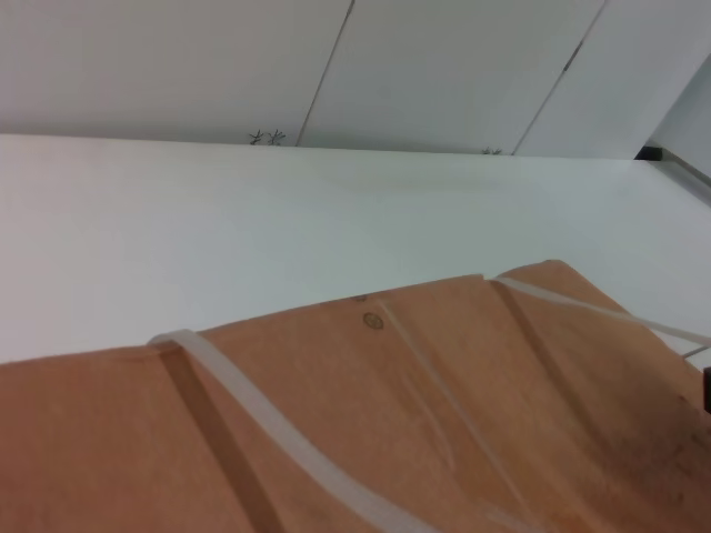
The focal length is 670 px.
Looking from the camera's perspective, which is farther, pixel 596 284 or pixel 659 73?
pixel 659 73

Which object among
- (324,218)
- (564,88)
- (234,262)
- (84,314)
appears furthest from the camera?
(564,88)

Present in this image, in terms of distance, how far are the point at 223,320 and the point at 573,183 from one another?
0.733 m

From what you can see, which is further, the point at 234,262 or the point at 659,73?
the point at 659,73

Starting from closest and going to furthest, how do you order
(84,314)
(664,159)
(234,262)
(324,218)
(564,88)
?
(84,314), (234,262), (324,218), (564,88), (664,159)

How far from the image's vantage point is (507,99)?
955mm

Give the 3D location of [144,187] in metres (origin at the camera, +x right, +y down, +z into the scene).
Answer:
(-0.185, -0.075, 0.619)

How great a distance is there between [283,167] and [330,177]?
57 millimetres

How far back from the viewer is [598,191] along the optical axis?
1.081 m

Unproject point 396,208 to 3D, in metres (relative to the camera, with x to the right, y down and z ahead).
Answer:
(0.055, -0.071, 0.776)

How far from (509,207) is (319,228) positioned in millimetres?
332

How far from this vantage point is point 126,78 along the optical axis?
64.0 cm

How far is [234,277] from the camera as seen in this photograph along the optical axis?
0.564m

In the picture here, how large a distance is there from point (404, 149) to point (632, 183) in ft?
1.604

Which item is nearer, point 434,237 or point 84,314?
point 84,314

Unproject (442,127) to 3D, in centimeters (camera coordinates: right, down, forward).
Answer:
(13.0, -19.5, 92.8)

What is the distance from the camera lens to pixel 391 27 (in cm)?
75.9

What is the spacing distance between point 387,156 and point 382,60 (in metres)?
0.134

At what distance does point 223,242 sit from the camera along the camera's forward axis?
1.960 feet

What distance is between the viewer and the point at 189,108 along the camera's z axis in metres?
0.699

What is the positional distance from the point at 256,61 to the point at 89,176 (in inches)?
8.40

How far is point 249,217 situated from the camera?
0.645m

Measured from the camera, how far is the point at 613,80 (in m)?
1.058
